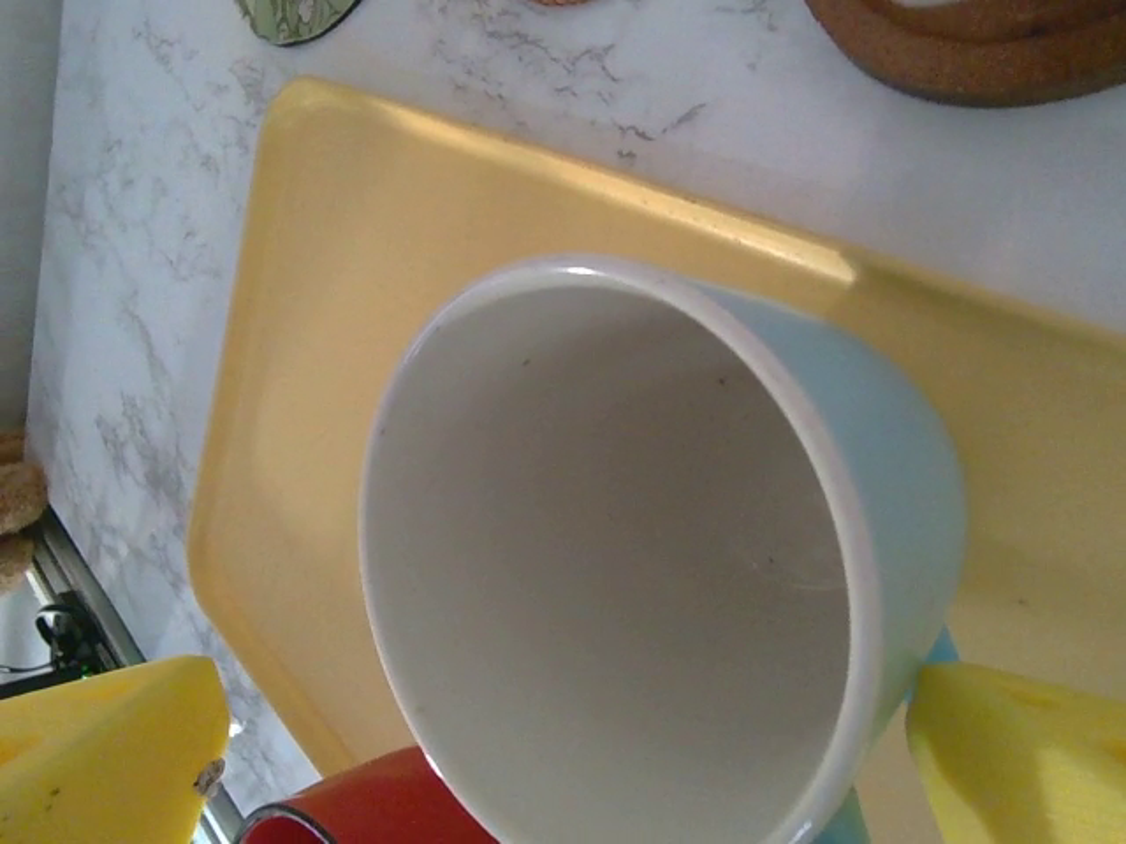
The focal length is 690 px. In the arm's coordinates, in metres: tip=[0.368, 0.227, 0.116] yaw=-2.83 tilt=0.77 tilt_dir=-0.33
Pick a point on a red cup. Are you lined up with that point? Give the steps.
Red cup: at (393, 799)
Spot straight below the gripper: (795, 584)
Error right in the image ≈ -0.088 m
Error up in the image ≈ -0.060 m
Image right, in the arm's axes = (cos(yaw), sin(yaw)) = (cos(-2.83), sin(-2.83)) = (-0.952, -0.307)
Image up, in the arm's axes = (-sin(yaw), cos(yaw)) = (0.307, -0.952)
Move = error right × image right + error up × image up = -0.088 × (-0.952, -0.307) + (-0.060) × (0.307, -0.952) = (0.065, 0.084) m
Goal = tip + move = (0.368, 0.227) + (0.065, 0.084) = (0.433, 0.311) m
Length of the move = √(0.065² + 0.084²) = 0.106 m
Lined up (within 0.02 m)? 0.106 ≥ 0.02, so no
